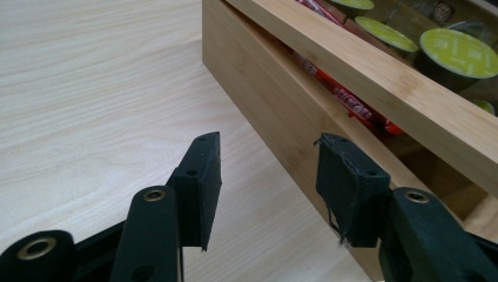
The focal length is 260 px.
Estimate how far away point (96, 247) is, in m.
0.063
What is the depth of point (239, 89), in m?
0.210
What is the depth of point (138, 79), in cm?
22.9
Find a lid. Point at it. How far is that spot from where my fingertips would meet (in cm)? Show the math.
Where the fingertips would meet: at (270, 158), depth ≈ 11.4 cm
Lid: at (383, 32), depth ≈ 18.8 cm
Ahead = object depth - fingertip depth = 18.8 - 11.4 = 7.4 cm
Right of the fingertips ≈ 9.0 cm
Down from the fingertips ≈ -8.8 cm
Total distance = √(ahead² + right² + down²) = √(7.4² + 9.0² + (-8.8)²) = 14.6 cm
